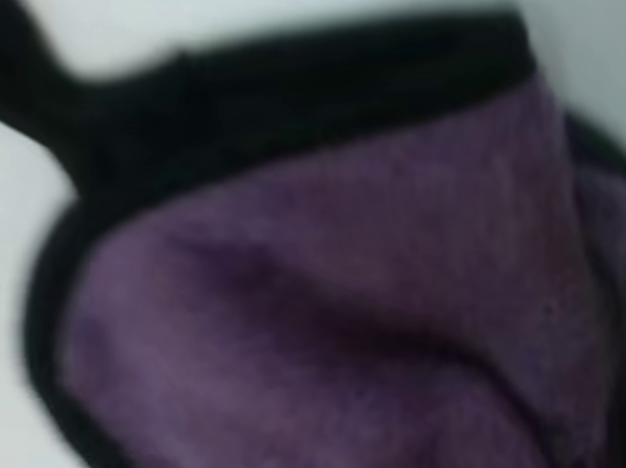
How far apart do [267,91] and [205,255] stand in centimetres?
3.1

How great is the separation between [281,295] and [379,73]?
4.3 centimetres

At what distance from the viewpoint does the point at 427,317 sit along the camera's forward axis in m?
0.216

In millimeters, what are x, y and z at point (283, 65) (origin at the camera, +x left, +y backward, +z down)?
(5, -212, -29)

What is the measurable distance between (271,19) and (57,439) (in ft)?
0.306

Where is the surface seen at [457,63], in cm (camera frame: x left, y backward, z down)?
(-2.5, -20.8, -2.9)

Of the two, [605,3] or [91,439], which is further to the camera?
[91,439]

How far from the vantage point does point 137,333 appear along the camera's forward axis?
0.224 metres

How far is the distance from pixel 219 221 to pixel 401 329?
38mm

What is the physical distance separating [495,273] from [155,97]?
6.7 centimetres

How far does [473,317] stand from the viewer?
215 millimetres

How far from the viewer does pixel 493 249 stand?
0.210 metres

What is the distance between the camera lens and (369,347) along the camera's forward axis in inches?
8.74

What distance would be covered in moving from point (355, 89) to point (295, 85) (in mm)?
10

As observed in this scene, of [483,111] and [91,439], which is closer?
[483,111]

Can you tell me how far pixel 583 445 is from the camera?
8.57 inches

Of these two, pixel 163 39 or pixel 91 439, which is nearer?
pixel 163 39

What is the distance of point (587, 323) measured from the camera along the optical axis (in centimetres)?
21.4

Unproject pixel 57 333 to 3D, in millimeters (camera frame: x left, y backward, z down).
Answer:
(47, -231, 18)

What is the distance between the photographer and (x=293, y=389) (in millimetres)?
219

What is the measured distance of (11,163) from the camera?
22.2cm
